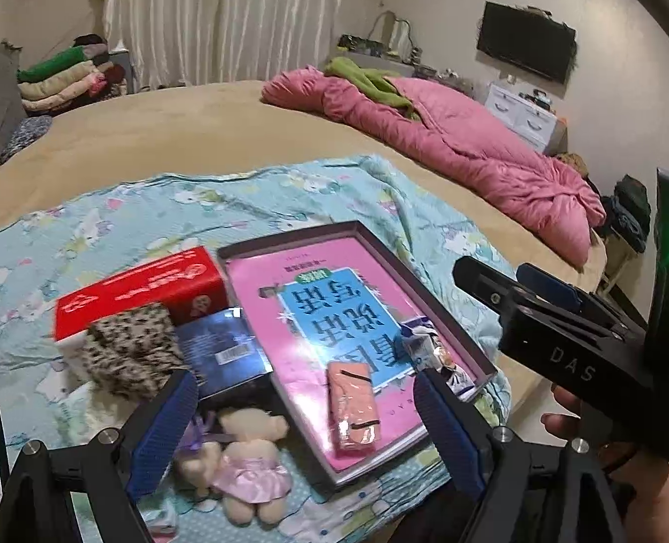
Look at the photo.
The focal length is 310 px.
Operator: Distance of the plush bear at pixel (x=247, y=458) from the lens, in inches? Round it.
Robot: approx. 8 inches
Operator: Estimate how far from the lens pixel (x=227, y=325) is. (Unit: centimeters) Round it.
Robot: approx. 25 centimeters
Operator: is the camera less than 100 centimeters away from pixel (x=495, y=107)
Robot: no
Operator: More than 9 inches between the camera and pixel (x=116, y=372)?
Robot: no
